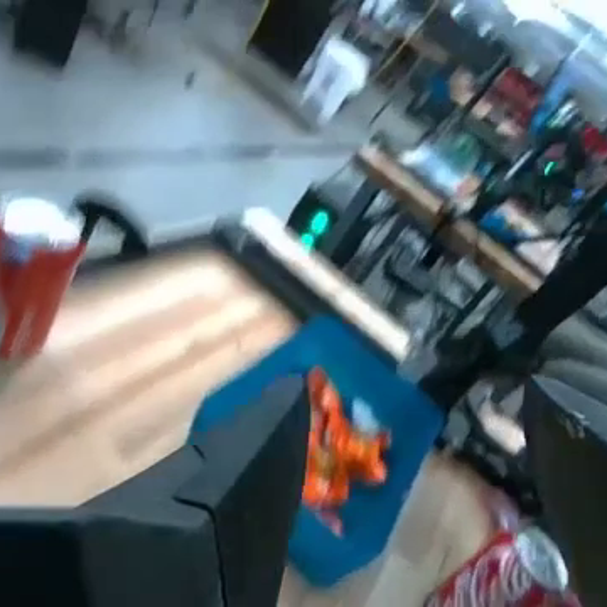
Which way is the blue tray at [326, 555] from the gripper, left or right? left
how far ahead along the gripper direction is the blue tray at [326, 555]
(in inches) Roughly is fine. 9
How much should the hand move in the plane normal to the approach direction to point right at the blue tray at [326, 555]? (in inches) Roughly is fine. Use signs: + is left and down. (+2, +11)
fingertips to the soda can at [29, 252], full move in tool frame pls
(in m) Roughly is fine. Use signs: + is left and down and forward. (+0.25, +0.04, +0.27)
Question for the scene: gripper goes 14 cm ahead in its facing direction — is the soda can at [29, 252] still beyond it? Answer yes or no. Yes
